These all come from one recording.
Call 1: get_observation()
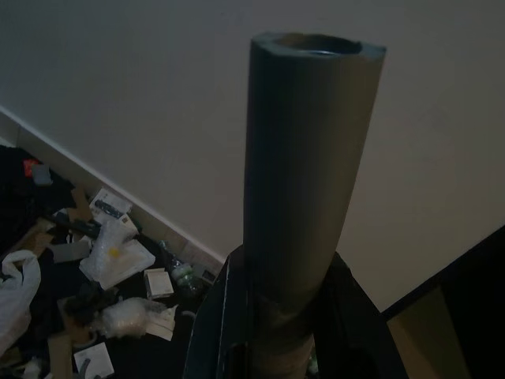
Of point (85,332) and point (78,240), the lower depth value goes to point (85,332).
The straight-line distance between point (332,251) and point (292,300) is 0.015 m.
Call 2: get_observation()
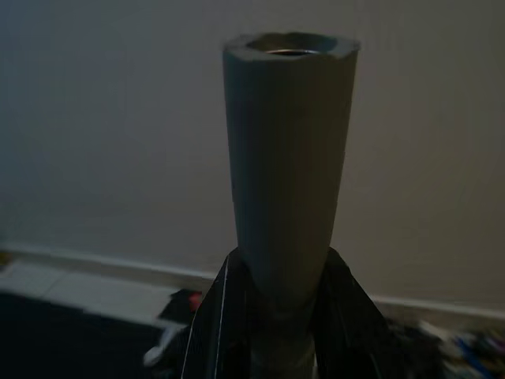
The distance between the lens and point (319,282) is 0.076 m.
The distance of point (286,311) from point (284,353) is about 0.017 m.
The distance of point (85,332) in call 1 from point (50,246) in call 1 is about 0.201 m.
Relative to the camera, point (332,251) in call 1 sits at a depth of 0.073 m.
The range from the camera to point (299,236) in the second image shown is 0.066 m.
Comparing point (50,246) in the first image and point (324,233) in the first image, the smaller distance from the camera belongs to point (324,233) in the first image.
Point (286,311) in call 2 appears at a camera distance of 0.078 m.
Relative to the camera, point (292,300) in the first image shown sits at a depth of 0.075 m.
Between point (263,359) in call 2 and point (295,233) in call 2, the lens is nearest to point (295,233) in call 2.
